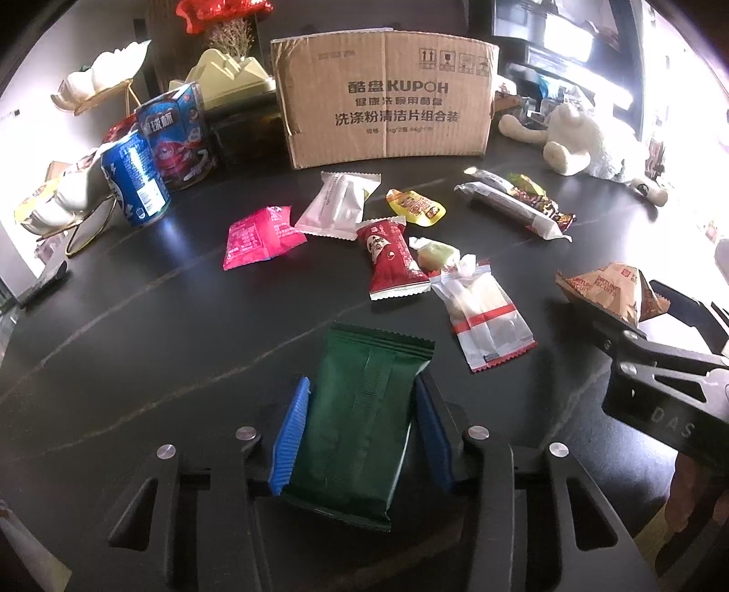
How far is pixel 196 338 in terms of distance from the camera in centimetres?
15.4

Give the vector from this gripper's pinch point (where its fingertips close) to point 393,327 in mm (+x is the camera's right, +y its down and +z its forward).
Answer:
(18, -25, 21)

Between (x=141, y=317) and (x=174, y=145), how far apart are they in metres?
0.235

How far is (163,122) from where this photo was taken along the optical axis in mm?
218

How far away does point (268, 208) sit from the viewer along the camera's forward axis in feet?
0.607

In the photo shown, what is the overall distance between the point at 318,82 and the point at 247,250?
18.2cm

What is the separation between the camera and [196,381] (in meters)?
0.136

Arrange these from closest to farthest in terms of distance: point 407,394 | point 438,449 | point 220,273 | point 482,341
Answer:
point 438,449, point 407,394, point 482,341, point 220,273

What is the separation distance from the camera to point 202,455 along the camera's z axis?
6.6 cm

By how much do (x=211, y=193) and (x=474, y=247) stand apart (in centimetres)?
28.4

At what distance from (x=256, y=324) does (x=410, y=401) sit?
99 millimetres

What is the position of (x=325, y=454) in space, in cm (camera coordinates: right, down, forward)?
(-1.4, 5.9, 10.2)

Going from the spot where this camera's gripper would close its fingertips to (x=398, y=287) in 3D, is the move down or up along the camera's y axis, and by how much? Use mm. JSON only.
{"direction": "up", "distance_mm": 47}

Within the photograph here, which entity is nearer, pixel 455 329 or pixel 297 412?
pixel 297 412

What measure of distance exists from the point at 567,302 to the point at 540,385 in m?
0.071

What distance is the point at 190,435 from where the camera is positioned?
11.7 cm

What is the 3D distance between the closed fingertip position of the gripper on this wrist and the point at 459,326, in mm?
61

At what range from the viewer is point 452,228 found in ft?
0.661

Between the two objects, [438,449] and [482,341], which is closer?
[438,449]

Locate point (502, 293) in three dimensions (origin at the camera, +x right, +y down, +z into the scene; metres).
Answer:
(0.084, -0.009, 0.151)

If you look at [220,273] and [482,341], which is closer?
[482,341]

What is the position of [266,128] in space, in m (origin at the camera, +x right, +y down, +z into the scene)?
(-0.119, -0.230, 0.286)

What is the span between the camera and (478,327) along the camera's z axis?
14.1cm

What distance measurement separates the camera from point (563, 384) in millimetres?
121

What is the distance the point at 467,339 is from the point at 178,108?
387 mm

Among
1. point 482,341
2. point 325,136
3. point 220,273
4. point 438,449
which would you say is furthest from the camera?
point 325,136

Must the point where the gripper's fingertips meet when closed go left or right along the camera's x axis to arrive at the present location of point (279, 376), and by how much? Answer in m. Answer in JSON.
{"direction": "left", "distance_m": 0.042}
